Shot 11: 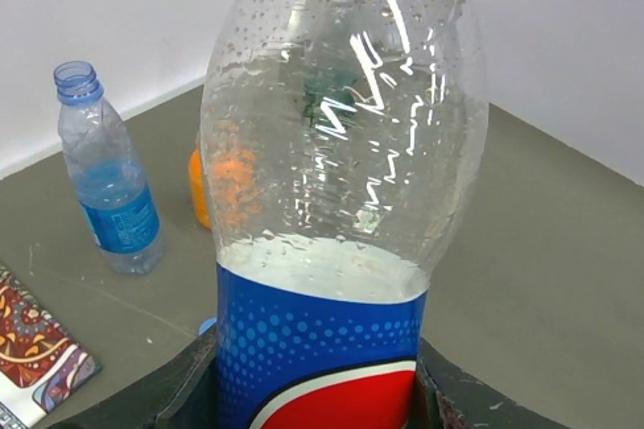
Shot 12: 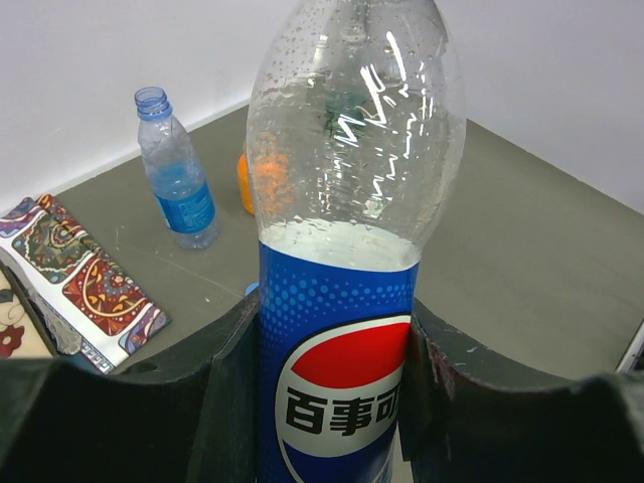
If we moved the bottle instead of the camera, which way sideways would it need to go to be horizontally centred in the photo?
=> Right.
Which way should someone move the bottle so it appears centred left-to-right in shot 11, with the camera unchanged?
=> Right.
